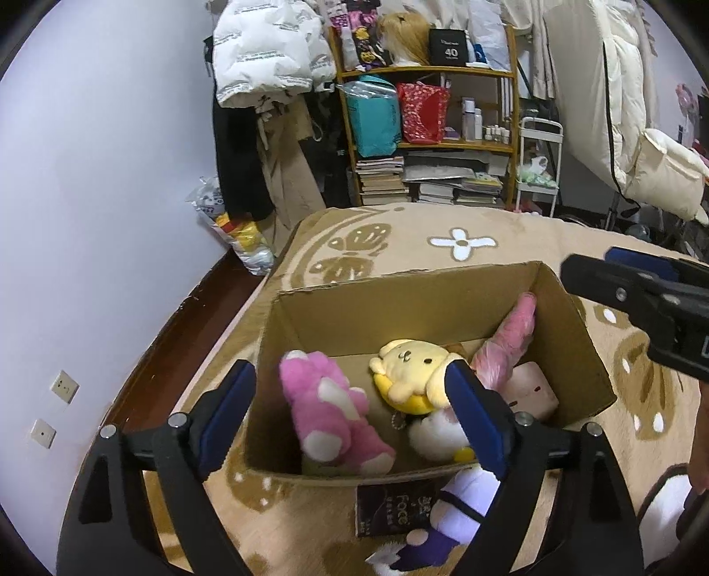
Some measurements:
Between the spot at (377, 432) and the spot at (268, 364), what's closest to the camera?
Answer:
The spot at (268, 364).
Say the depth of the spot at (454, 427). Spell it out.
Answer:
One hundred seventy-eight millimetres.
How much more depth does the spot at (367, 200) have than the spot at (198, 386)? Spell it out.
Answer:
Eight hundred thirty-five millimetres.
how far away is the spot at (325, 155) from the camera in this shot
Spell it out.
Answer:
One thousand one hundred millimetres.
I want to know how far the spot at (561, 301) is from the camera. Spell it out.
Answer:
One hundred seventy-nine millimetres.
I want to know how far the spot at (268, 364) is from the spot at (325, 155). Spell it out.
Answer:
One thousand one hundred seventeen millimetres.
